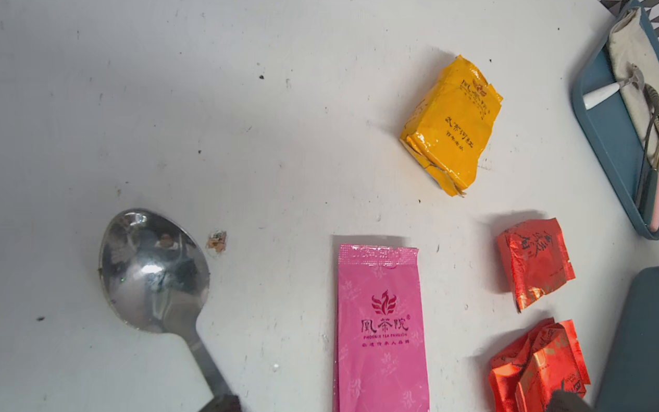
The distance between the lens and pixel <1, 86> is 15.7 centimetres.
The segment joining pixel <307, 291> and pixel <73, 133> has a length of 13.3 centimetres.
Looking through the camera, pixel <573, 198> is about 35.5 centimetres away.
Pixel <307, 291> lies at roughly 20.5 centimetres from the camera.
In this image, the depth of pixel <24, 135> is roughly 15.9 centimetres.
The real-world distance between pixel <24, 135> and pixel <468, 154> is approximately 24.3 centimetres.
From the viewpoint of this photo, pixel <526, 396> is 25.0 centimetres away.
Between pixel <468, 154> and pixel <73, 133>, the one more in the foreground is pixel <73, 133>.
